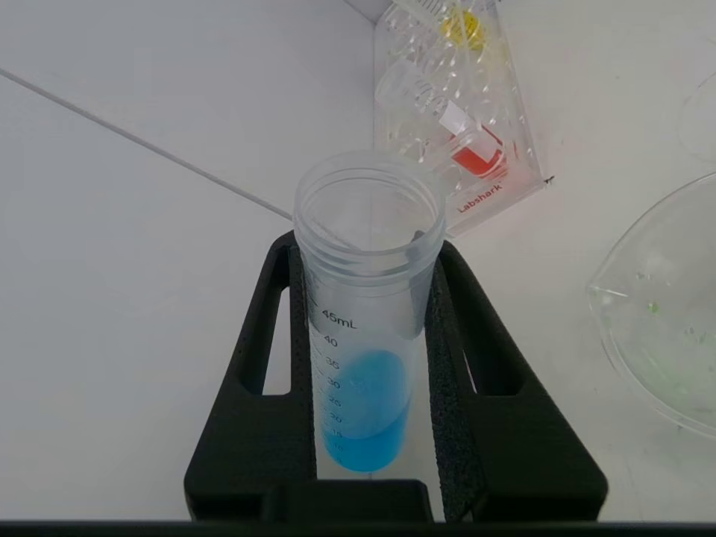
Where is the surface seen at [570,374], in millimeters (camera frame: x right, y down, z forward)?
(123, 62, 291)

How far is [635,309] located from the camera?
266 mm

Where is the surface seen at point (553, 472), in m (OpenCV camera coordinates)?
(0.026, 0.028, 0.067)

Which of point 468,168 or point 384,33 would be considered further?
point 384,33

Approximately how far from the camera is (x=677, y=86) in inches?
11.84

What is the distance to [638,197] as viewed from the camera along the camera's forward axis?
29.5 centimetres

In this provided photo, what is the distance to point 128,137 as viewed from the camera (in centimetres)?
34.4

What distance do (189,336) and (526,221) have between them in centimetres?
24.7

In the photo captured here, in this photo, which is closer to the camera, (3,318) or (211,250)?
(3,318)

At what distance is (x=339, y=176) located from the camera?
12.2 centimetres

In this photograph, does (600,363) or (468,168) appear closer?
(600,363)

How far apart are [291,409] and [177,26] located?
433 mm

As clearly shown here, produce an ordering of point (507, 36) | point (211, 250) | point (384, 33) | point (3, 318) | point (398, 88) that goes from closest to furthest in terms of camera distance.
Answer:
1. point (3, 318)
2. point (398, 88)
3. point (211, 250)
4. point (507, 36)
5. point (384, 33)

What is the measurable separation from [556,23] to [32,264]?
429mm

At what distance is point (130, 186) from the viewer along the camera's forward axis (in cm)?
33.1

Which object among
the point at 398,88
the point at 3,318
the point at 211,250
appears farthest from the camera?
the point at 211,250

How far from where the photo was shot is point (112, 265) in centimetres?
30.1

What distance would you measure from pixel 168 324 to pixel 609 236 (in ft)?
0.928

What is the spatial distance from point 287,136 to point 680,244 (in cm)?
32.5

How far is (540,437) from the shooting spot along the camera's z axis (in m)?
0.072

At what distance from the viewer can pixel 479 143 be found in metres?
0.315

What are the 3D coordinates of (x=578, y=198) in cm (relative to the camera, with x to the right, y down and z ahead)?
(14.4, -4.6, 32.8)

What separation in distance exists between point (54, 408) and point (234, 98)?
0.294 meters
